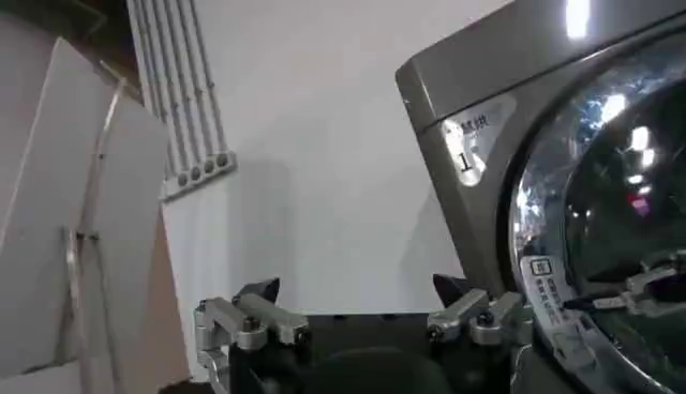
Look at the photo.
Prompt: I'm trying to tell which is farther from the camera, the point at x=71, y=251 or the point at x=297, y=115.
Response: The point at x=297, y=115.

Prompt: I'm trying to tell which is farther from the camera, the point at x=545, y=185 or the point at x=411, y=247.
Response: The point at x=411, y=247.

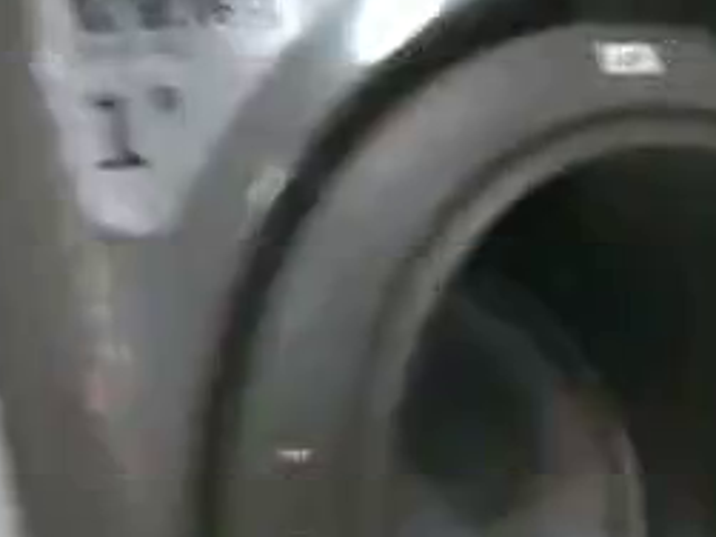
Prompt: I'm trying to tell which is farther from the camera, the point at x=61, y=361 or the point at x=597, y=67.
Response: The point at x=597, y=67.

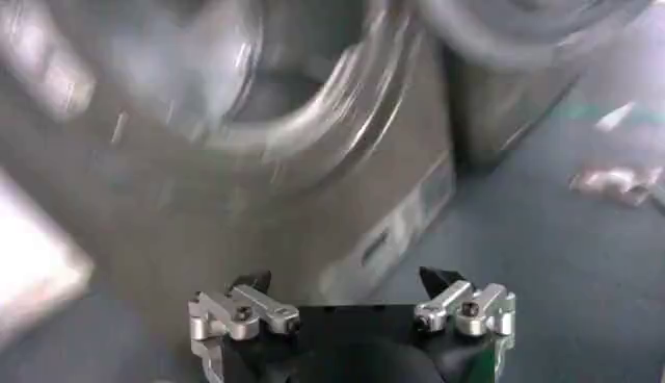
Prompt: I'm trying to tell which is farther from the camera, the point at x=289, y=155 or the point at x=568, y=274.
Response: The point at x=568, y=274.

